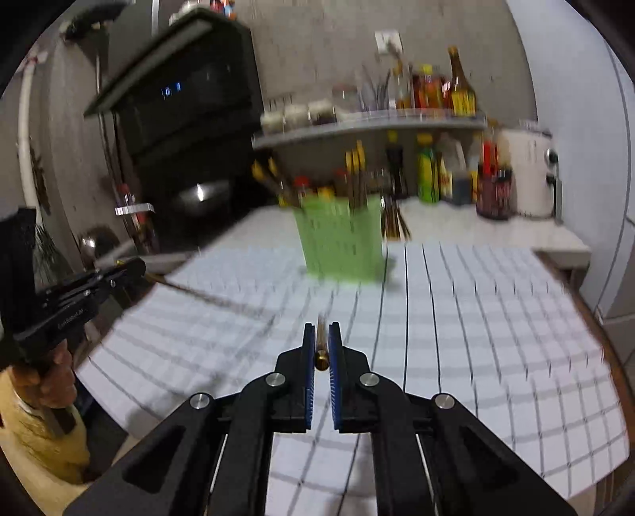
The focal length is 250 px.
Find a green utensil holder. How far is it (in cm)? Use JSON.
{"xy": [340, 241], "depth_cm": 39.5}
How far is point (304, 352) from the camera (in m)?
0.094
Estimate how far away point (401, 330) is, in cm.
30.9
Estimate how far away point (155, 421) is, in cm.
21.6
